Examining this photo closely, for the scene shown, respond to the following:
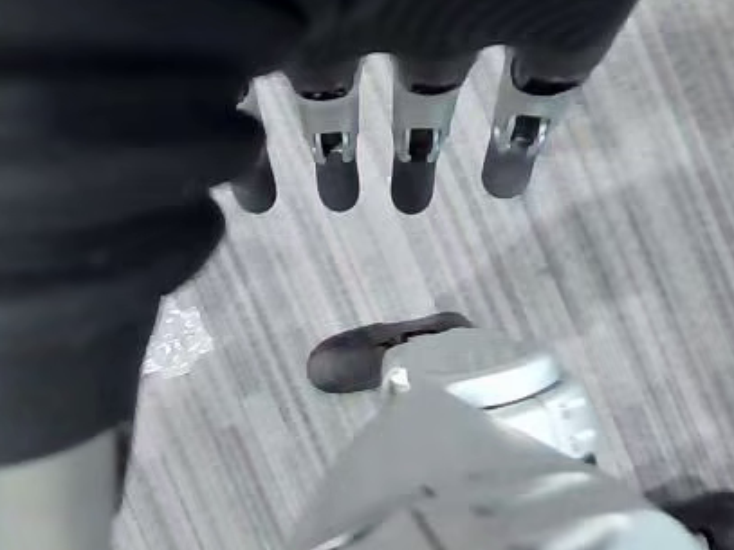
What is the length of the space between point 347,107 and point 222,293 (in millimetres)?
475

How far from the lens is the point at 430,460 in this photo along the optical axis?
20.6 centimetres

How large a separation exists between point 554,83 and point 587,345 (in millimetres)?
516

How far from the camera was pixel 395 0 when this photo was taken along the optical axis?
8.2 centimetres

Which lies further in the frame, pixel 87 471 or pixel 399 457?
pixel 399 457

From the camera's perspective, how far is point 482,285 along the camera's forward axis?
1.951 feet

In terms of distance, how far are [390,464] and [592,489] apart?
67 millimetres

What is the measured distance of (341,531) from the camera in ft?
0.594

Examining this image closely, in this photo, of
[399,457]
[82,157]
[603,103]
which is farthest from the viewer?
[603,103]

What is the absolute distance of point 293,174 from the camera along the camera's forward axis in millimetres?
585

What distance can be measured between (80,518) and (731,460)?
2.311 feet

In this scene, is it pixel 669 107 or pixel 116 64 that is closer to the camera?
pixel 116 64

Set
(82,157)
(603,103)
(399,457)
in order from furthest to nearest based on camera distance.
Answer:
(603,103) → (399,457) → (82,157)

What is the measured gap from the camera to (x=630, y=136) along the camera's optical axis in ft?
1.907

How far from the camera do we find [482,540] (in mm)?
162

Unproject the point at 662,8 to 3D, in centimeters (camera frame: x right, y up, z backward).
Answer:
(28.0, 25.5, -56.2)

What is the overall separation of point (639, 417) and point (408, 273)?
11.09 inches

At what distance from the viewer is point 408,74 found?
0.408 feet

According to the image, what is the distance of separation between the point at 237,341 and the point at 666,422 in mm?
455

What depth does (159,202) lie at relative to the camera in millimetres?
61

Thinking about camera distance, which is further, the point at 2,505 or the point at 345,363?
the point at 345,363

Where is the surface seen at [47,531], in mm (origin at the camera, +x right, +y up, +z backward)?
(-37, -30, -65)

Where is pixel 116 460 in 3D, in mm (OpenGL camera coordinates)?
(-33, -25, -74)
